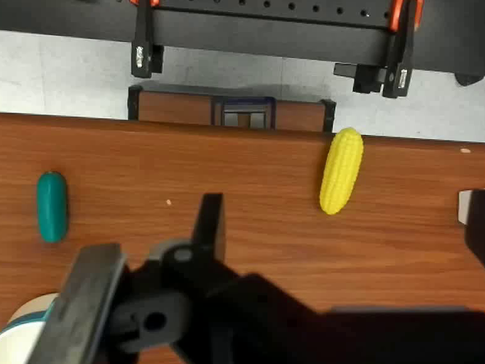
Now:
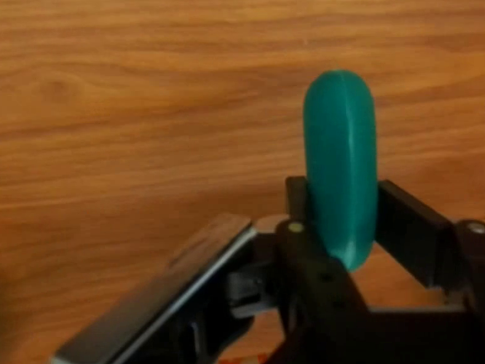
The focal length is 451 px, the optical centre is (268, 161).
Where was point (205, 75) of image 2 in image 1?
[264, 244]
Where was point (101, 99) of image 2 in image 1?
hidden
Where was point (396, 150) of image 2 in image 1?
[364, 297]
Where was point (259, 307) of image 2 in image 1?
on the gripper
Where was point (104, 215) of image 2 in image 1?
hidden
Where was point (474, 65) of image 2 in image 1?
[410, 257]
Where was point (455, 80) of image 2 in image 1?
[399, 263]
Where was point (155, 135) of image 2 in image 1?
hidden
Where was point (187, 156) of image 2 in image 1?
hidden
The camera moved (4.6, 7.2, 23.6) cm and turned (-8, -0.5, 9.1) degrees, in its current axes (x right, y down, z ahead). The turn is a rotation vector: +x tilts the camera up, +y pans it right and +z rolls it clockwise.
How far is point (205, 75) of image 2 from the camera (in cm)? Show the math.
In image 1: (264, 244)
Lens distortion: small
Corrected for the turn = (264, 244) rotated by (8, 0.5, -9.1) degrees = (276, 180)
Shift in y = 180 - 75 = 105 px
Pixels from centre = 180 - 161 = 19 px
Depth = (focal length * move down - pixels from centre * move ahead) / shift = (451 * 7.2 - 19 * 23.6) / 105 = (3247.2 - 448.4) / 105 = 2798.8 / 105 = 26.7 cm
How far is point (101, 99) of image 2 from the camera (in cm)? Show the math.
In image 1: hidden, so can't triangulate
Depth ~ 25.9 cm
